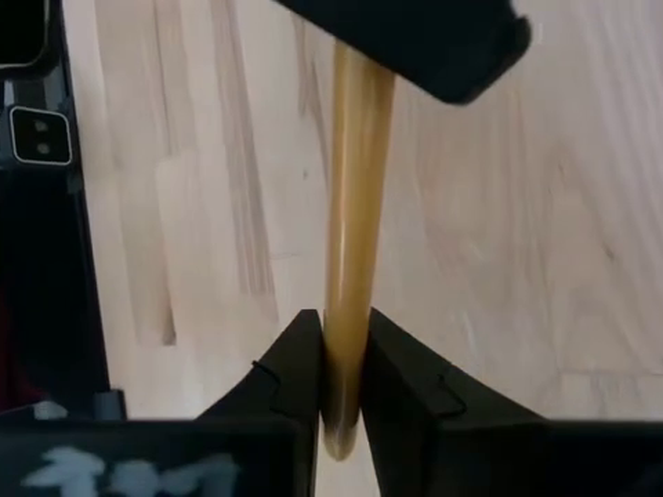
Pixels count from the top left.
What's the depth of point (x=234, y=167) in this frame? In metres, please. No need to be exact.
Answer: about 0.27 m
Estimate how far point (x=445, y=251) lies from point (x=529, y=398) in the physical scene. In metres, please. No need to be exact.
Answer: about 0.07 m
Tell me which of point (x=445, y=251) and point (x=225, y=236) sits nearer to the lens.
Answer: point (x=445, y=251)
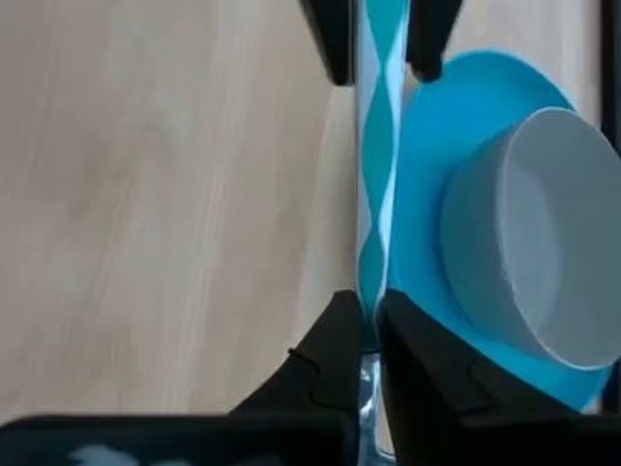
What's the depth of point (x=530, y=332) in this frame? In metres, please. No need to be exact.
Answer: about 0.26 m
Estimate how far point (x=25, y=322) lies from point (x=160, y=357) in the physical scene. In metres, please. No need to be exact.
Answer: about 0.05 m
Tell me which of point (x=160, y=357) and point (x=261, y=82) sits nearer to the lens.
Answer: point (x=160, y=357)
